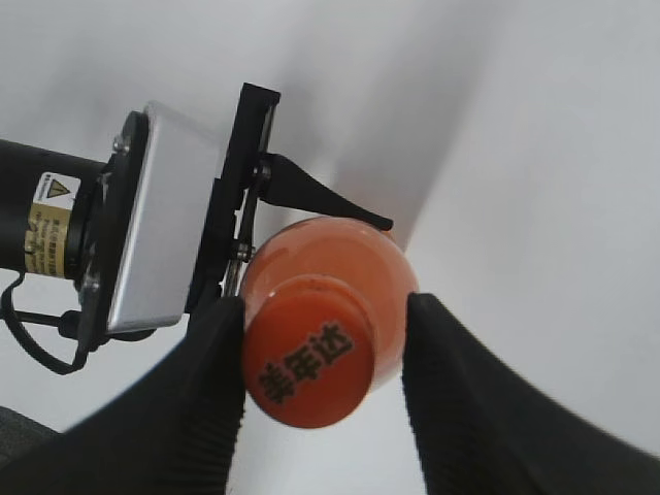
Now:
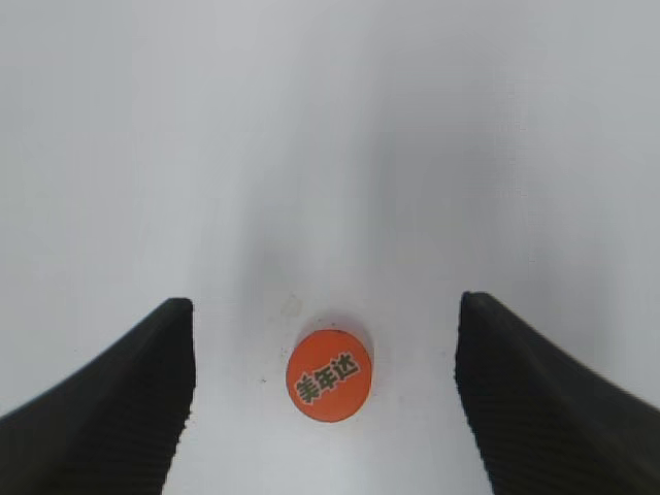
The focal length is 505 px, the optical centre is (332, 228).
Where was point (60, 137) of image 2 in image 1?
[573, 209]
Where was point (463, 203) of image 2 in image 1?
out of view
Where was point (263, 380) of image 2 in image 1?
[635, 378]
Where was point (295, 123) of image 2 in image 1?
out of view
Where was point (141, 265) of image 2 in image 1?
[592, 296]
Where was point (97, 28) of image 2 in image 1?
[620, 156]
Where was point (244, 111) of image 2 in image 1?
out of view
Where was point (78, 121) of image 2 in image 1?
[587, 204]
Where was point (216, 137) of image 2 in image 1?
out of view
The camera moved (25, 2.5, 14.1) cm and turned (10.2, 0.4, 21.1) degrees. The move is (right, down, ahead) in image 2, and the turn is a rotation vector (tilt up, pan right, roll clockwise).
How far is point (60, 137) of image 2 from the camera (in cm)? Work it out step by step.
In image 1: (573, 209)
Lens distortion: small
Corrected for the turn = (573, 209) rotated by (-10.2, -0.4, -21.1) degrees = (561, 213)
Shift in x = 561 − 60 = 501 px
Pixels from centre = 561 − 332 = 229 px
Depth = (focal length × move right − pixels from centre × move ahead) / shift = (505 × 25 − 229 × 14.1) / 501 = (12625 − 3228.9) / 501 = 9396.1 / 501 = 18.8 cm
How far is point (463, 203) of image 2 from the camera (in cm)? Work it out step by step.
In image 1: out of view, so can't triangulate
Depth by eye ≈ 17.3 cm
